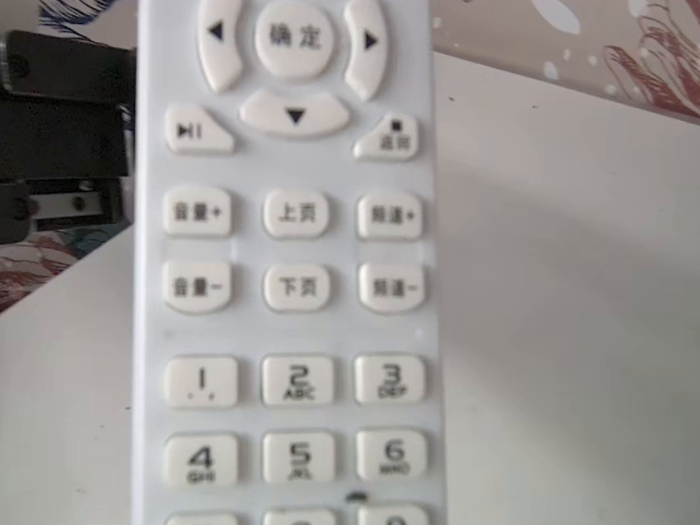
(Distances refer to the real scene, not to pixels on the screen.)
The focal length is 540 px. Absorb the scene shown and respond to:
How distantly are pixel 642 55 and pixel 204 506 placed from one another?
24.01 inches

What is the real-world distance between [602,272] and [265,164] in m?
0.394

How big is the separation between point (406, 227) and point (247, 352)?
0.100 feet

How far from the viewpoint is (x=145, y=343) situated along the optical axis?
0.076m

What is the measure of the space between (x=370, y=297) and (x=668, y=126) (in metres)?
0.525

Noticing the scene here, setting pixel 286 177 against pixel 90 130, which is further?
pixel 90 130

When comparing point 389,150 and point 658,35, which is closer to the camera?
point 389,150

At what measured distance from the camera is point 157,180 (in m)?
0.080

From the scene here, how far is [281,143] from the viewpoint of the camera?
0.085 m

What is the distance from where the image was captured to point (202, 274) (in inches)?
3.10

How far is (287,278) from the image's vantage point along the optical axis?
3.20 inches

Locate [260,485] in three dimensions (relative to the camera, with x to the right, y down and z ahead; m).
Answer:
(-0.013, 0.031, 0.077)

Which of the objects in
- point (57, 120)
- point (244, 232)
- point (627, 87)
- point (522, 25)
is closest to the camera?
point (244, 232)

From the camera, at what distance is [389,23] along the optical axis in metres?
0.092

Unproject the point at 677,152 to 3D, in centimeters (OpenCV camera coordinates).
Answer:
(26.9, -8.4, 49.1)

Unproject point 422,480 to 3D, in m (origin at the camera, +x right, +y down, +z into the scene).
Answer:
(0.011, 0.031, 0.083)

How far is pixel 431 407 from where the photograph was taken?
8.5 cm

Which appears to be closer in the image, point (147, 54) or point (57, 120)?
point (147, 54)

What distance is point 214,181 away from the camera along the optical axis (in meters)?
0.082

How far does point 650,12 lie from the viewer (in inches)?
21.20

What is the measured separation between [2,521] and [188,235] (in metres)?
0.462

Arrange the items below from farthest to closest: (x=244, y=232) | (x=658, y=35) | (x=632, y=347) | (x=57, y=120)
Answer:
(x=658, y=35) > (x=632, y=347) > (x=57, y=120) > (x=244, y=232)

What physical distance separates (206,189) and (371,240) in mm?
26
